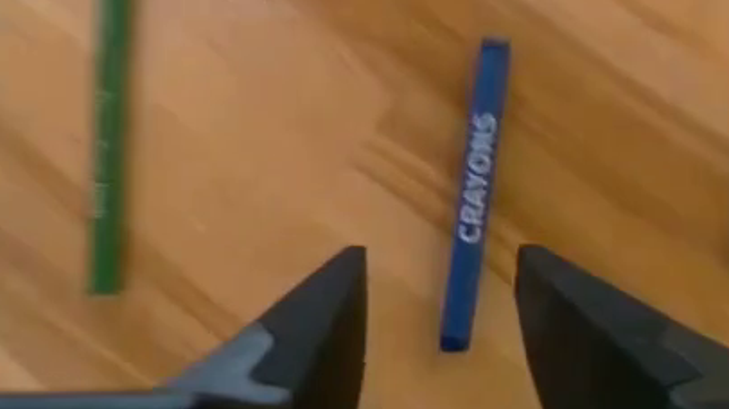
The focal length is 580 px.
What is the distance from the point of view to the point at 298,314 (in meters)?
0.077

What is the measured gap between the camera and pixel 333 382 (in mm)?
75

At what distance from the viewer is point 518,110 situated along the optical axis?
147mm

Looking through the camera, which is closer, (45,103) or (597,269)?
(597,269)

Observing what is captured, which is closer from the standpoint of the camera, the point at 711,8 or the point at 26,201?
the point at 711,8

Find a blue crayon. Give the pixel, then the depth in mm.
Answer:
(471,196), 147 mm

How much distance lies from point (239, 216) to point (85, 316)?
5.6cm

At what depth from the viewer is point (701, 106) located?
0.138 meters

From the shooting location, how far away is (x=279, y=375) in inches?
2.44

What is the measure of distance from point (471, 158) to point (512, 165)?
0.037ft

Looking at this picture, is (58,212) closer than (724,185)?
No

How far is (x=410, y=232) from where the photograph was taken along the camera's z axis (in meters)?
0.154

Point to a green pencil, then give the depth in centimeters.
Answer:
(110,61), 16.8 centimeters

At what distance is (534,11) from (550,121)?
2.9cm

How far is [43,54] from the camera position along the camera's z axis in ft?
0.565

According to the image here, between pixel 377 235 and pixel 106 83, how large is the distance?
9.0 centimetres

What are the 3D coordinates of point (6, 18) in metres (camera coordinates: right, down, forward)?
(-0.107, -0.056, 0.174)

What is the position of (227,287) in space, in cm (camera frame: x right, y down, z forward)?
(-3.8, 2.3, 16.5)

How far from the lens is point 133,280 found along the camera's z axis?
170mm
